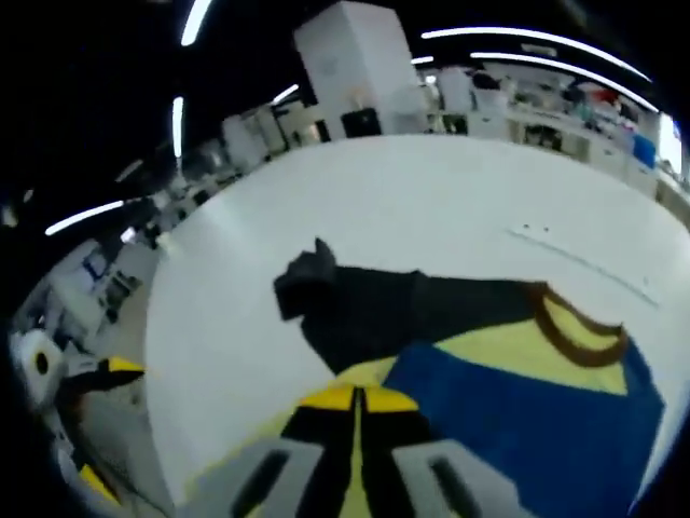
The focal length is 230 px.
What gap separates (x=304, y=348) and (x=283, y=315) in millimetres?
63

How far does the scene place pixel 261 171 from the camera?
130.1cm

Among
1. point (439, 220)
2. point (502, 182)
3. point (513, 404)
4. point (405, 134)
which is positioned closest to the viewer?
point (513, 404)

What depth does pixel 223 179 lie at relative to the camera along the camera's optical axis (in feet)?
13.29

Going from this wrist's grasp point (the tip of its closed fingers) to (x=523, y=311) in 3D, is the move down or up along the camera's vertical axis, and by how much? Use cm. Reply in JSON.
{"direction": "up", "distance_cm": 2.6}

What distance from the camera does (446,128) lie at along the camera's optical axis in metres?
2.13

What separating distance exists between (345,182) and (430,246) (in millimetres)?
368

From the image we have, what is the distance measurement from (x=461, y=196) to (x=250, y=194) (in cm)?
82.3

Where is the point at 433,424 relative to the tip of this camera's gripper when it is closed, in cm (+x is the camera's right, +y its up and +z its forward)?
(4.8, -5.0, 0.7)

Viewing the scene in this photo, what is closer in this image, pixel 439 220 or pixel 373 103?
pixel 439 220

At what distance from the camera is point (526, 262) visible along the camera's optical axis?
0.710 ft

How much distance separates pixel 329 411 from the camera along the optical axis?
0.08 m

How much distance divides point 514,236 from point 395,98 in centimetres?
267.9

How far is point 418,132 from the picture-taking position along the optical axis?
2189 millimetres

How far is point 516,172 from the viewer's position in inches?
15.40

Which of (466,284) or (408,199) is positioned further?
(408,199)

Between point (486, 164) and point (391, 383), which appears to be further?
point (486, 164)

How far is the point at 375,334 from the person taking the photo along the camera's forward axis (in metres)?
0.21

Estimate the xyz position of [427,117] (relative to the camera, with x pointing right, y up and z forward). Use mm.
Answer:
(890, 1958, 2092)

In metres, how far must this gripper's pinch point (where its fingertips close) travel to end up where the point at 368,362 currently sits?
0.07

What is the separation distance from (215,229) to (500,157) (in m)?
0.93

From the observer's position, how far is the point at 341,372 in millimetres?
194

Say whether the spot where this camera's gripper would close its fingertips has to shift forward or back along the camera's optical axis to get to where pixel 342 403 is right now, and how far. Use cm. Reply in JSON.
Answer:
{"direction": "back", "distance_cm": 4.0}

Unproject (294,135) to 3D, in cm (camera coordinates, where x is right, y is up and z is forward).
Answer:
(-152.7, 381.5, 493.9)

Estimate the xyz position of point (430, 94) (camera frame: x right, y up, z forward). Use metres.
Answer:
(0.796, 1.911, 1.642)

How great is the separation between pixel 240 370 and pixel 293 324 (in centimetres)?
8.7

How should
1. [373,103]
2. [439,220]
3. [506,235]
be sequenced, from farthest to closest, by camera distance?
[373,103] → [439,220] → [506,235]
